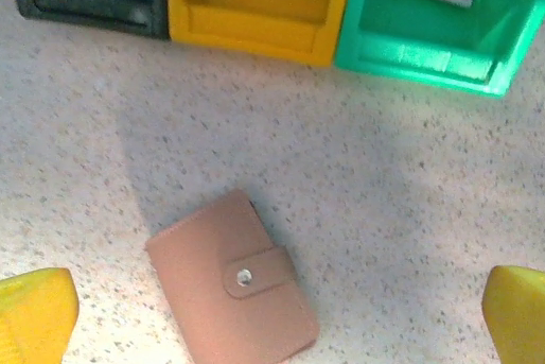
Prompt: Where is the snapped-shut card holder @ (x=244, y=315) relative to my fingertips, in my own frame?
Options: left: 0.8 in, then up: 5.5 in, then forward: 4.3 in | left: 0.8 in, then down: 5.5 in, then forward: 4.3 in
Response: left: 0.8 in, then down: 5.5 in, then forward: 4.3 in

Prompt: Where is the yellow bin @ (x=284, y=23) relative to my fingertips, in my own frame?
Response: Right: 0.2 in, then up: 0.6 in, then forward: 8.7 in

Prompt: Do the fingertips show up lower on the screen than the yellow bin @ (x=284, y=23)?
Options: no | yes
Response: yes

